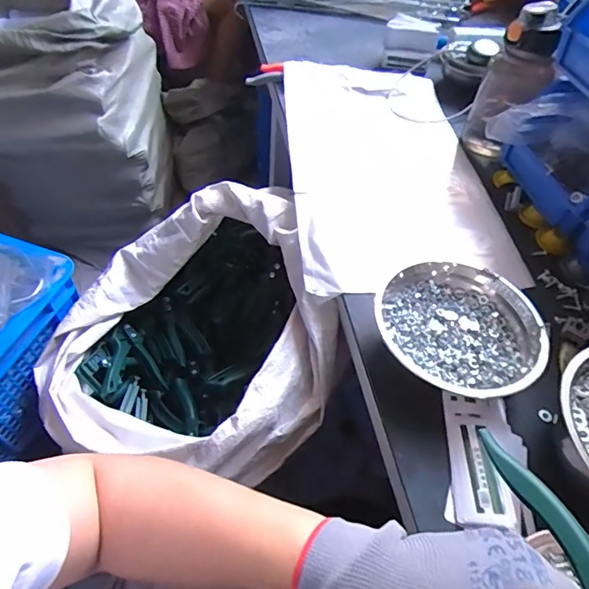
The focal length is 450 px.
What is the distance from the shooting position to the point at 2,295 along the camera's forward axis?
0.547 metres

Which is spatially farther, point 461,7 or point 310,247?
point 461,7

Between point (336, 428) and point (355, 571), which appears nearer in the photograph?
point (355, 571)

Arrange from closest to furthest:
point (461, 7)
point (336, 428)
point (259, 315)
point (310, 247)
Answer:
point (310, 247) < point (259, 315) < point (336, 428) < point (461, 7)

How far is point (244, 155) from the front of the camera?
148.5cm

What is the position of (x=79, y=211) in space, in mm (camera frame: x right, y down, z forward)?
(-590, -226, 1193)

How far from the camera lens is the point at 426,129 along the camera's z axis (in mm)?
806

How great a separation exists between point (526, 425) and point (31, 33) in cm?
105.1

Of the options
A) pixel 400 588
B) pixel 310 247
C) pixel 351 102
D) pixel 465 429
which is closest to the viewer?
pixel 400 588

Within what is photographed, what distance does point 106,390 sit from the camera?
2.115ft

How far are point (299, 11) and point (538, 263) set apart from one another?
2.829 ft

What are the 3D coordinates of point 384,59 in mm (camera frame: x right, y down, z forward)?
(187, -490, 929)

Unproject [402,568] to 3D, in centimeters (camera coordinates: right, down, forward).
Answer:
(5.2, 13.2, 22.7)

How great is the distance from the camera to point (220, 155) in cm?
148.6

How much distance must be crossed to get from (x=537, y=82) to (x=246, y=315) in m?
0.590

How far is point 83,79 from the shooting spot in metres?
0.936

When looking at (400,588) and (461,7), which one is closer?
(400,588)

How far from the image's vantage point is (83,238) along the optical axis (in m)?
1.307

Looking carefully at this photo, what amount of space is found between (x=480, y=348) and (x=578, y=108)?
1.202 ft

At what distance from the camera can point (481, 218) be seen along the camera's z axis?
2.157 ft

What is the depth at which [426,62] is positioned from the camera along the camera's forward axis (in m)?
0.909

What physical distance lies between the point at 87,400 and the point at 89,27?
2.483 feet

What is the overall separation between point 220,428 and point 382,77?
0.727 metres
